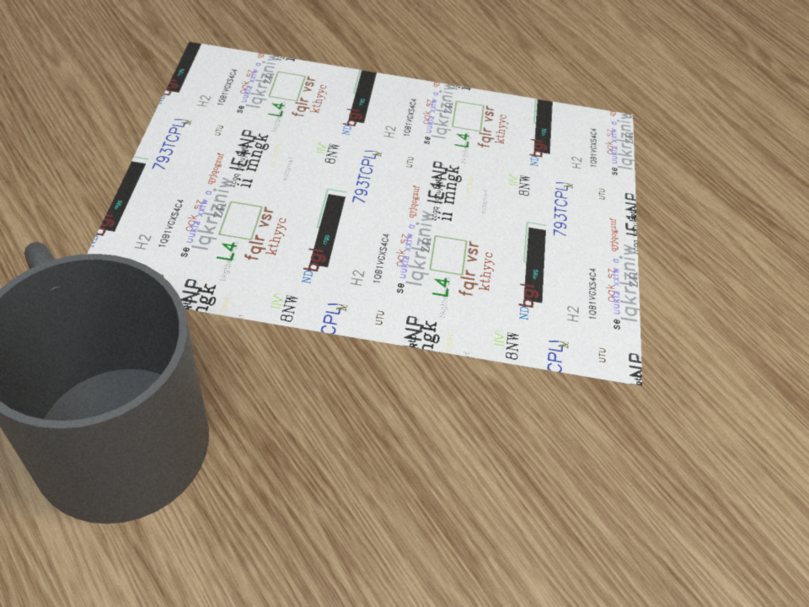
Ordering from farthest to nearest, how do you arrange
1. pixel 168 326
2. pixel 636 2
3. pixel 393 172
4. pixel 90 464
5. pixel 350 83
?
pixel 636 2, pixel 350 83, pixel 393 172, pixel 168 326, pixel 90 464

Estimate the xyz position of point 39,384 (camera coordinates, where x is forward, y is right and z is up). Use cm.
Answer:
(37.2, -16.1, -3.5)

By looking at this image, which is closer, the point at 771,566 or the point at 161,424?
the point at 161,424

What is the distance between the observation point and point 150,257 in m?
0.45

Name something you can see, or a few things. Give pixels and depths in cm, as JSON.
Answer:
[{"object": "mug", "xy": [94, 366], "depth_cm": 39.5}]

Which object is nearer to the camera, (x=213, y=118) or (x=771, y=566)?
(x=771, y=566)

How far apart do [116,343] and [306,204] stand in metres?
0.14

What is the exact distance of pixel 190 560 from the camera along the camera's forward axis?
35.8cm

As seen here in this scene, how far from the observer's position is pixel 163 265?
448mm

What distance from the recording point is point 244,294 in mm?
442

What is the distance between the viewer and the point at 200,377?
1.347 ft

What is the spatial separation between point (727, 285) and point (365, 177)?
0.22 metres

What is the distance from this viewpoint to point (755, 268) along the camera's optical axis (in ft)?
1.59

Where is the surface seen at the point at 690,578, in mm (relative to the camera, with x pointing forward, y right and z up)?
(373, 126, -122)

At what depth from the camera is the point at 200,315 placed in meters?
0.43

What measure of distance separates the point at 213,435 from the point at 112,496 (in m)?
0.06

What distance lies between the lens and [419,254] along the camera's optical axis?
1.538 ft
